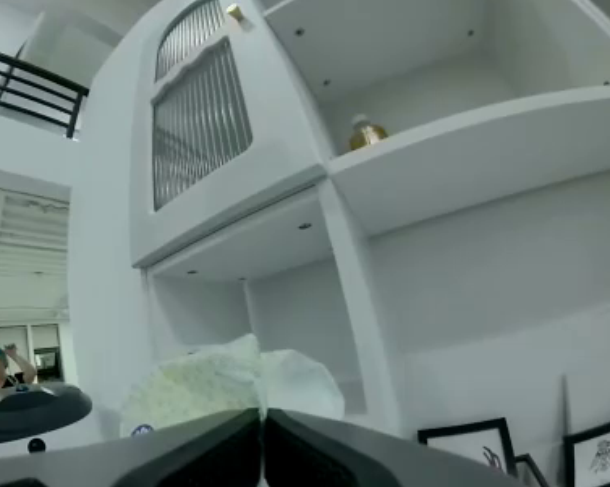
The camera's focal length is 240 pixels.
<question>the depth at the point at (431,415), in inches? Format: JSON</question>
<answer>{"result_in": 13.2}</answer>
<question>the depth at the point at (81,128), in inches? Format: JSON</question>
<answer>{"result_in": 59.3}</answer>
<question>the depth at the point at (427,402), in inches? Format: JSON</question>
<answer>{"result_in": 13.6}</answer>
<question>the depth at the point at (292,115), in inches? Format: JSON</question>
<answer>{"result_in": 9.5}</answer>
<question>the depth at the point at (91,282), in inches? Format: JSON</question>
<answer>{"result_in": 36.0}</answer>
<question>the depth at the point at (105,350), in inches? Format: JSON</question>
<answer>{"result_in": 30.3}</answer>
